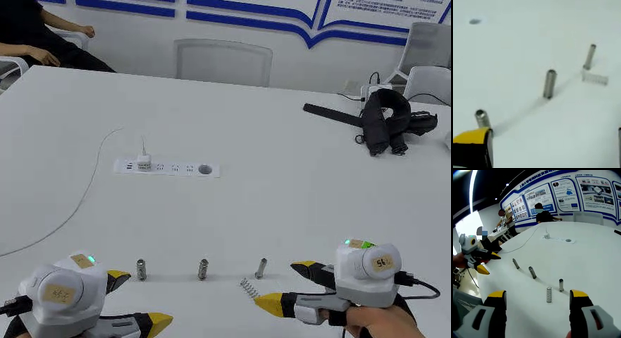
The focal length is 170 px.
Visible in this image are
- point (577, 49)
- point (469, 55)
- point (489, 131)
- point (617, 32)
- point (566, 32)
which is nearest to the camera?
point (489, 131)

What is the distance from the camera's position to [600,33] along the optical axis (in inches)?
17.97

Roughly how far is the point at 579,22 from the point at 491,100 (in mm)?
387

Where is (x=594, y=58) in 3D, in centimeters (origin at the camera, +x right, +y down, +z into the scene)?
(13.6, -5.7, 36.8)

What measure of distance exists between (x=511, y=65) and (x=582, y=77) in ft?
0.475

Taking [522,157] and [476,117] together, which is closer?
[476,117]

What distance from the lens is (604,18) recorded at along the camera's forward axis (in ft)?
1.807

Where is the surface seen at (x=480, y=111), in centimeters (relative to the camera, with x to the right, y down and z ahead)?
(-6.7, 3.5, 18.7)

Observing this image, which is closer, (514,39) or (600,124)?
(600,124)

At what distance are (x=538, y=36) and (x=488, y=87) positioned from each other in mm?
203

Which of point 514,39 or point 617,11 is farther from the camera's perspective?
point 617,11

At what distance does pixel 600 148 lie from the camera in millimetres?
220

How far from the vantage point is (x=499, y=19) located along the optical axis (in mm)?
467

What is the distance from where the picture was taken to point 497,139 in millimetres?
223

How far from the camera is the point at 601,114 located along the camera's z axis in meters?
0.261

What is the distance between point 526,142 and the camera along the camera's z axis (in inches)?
8.82

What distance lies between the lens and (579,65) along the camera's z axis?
34.9cm

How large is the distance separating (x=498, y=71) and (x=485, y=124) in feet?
0.470

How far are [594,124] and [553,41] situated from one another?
23.9 centimetres

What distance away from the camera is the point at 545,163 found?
0.204 metres

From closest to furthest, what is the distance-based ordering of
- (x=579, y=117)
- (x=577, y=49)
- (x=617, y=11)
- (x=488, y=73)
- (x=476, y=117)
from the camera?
(x=476, y=117) → (x=579, y=117) → (x=488, y=73) → (x=577, y=49) → (x=617, y=11)

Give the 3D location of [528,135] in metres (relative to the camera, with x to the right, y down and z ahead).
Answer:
(-0.014, 0.075, 0.233)

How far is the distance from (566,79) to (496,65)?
144 mm
